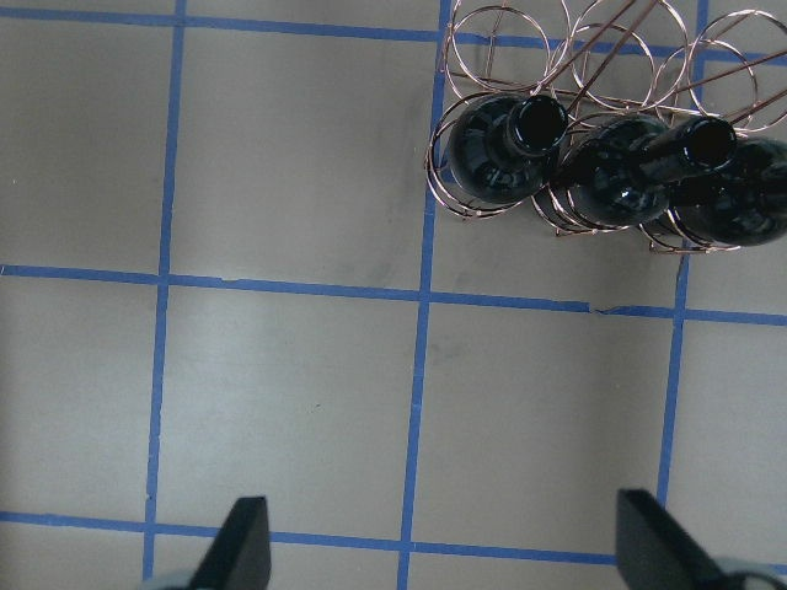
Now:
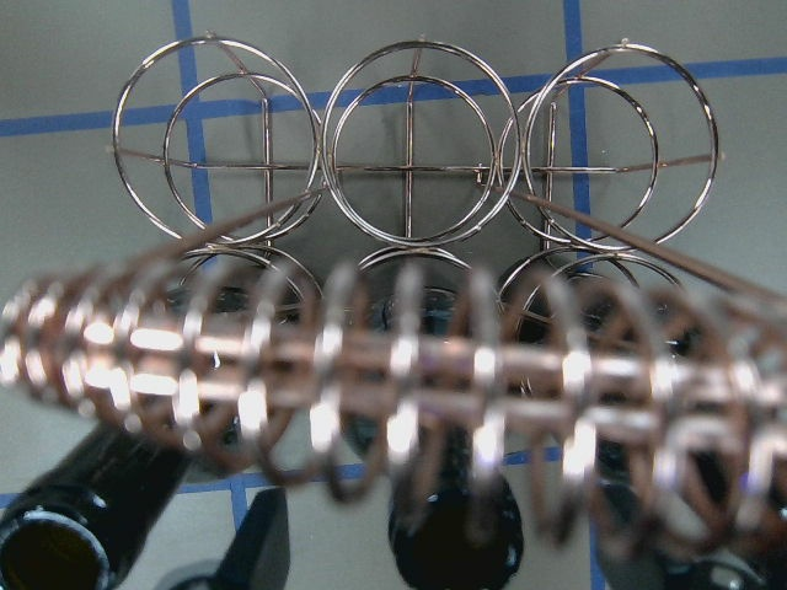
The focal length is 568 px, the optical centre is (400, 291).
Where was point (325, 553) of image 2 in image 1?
[476, 361]
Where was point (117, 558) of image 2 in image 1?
moved
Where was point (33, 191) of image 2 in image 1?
[326, 74]
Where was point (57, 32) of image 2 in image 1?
out of view
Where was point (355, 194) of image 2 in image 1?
hidden
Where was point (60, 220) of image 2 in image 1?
[340, 96]
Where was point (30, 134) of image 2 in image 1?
[332, 36]
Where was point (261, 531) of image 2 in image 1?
on the gripper
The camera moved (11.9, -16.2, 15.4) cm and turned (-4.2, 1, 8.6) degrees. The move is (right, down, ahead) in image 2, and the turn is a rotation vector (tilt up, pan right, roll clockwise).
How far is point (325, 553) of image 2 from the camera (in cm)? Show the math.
Same point in image 1: (476, 361)
Lens distortion: small
With the camera's turn undone = (476, 361) rotated by (4.2, -1, -8.6) degrees = (472, 308)
Disparity in y = 308 − 553 = -245 px
Pixels from centre = 308 − 291 = 17 px
Depth = (focal length × move down − pixels from centre × move ahead) / disparity = (568 × (-16.2) − 17 × 15.4) / (-245) = (-9201.6 − 261.8) / (-245) = -9463.4 / (-245) = 38.6 cm
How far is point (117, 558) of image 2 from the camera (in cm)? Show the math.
Same point in image 1: it moved, so can't triangulate
Estimated depth ≈ 11.4 cm
